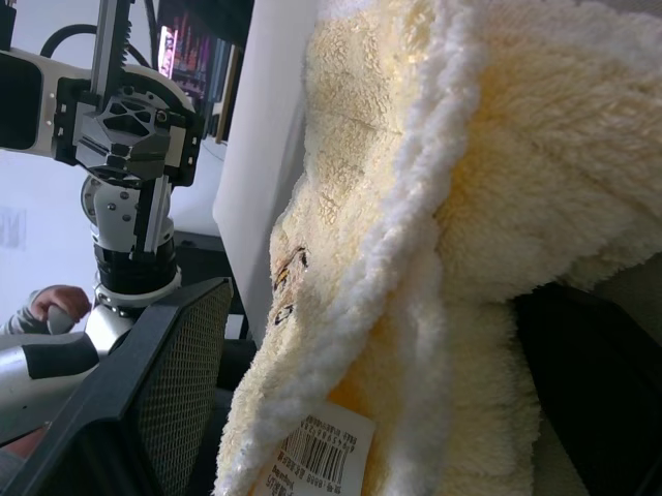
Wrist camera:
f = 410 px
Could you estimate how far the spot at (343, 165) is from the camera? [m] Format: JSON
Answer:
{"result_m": 0.107}
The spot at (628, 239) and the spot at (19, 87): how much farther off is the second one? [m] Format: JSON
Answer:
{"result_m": 0.134}
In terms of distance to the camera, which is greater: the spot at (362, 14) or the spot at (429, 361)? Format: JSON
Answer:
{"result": "spot at (362, 14)"}
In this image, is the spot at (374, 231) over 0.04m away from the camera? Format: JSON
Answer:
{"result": true}
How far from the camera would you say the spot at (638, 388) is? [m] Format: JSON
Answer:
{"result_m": 0.061}
